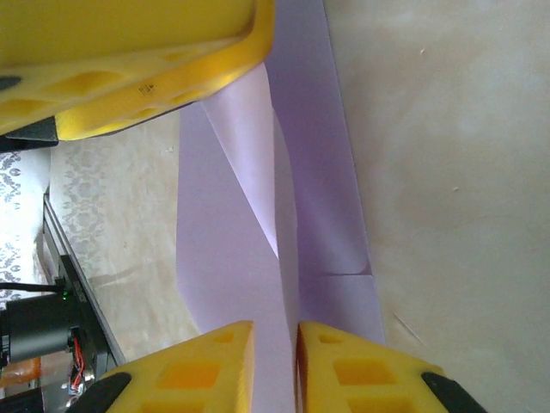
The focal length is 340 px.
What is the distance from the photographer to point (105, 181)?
299 millimetres

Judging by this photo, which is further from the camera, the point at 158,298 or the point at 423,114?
the point at 158,298

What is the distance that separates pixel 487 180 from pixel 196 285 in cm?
13.6

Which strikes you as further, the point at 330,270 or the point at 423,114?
the point at 330,270

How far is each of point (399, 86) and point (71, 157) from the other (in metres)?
0.425

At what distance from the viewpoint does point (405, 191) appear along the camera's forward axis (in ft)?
0.287

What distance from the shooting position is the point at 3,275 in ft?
1.938

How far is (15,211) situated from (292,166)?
2.092ft

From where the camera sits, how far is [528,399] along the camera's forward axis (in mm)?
68

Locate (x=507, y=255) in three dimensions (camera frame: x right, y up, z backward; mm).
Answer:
(49, -9, -71)

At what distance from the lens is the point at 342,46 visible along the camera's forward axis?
0.101m

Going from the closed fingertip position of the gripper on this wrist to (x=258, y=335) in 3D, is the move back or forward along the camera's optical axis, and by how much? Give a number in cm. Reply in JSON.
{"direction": "forward", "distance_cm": 4.0}

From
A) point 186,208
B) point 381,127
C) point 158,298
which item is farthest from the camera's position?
point 158,298

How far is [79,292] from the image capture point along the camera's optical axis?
1.221ft

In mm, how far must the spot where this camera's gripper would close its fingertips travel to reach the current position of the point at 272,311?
34

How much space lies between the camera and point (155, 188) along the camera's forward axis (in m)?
0.212

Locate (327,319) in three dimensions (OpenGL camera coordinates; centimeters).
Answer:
(1.7, -3.5, -10.8)

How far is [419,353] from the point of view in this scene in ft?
0.281

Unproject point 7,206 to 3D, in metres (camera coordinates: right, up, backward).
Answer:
(-0.450, 0.006, -0.561)

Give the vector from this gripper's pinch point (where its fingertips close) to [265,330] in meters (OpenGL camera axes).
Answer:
(-0.004, -0.011, -0.037)

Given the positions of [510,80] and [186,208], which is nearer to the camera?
[510,80]

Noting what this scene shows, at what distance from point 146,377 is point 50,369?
2.236 feet

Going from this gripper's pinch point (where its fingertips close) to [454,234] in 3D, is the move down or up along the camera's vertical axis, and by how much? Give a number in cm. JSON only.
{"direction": "up", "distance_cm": 3.0}

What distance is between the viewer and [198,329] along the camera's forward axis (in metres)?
0.174

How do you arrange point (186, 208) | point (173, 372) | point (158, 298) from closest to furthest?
1. point (173, 372)
2. point (186, 208)
3. point (158, 298)

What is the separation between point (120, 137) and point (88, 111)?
0.200 metres

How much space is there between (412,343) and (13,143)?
0.408 feet
